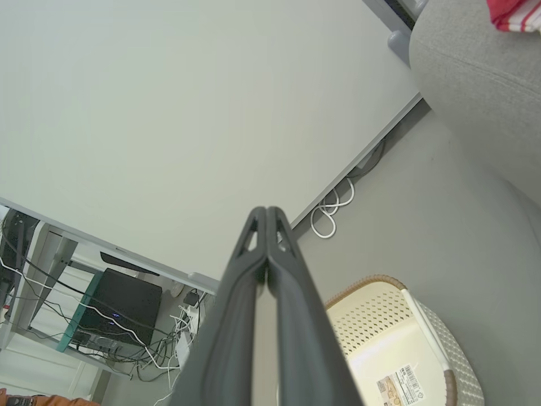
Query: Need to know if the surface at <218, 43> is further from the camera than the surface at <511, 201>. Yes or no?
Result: Yes
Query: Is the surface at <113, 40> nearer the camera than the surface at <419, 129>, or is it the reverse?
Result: surface at <113, 40>
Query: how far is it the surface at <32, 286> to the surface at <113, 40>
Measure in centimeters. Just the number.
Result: 106.9
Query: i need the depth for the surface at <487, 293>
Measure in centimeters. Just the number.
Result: 44.7
